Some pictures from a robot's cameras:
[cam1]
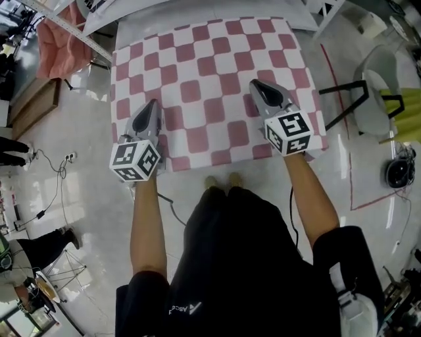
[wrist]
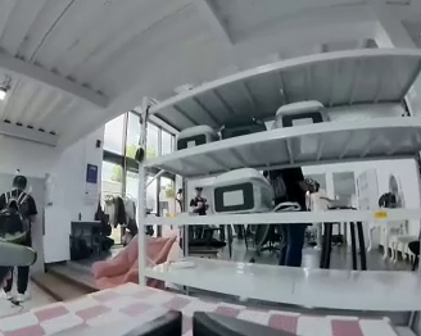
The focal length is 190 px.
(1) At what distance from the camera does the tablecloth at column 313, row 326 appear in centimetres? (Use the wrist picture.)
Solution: Depth: 31 centimetres.
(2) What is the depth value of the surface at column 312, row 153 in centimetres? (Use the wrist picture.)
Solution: It's 130 centimetres away.
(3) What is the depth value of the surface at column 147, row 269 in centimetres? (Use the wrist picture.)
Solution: That's 117 centimetres.
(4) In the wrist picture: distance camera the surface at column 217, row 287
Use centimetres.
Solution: It's 92 centimetres away.
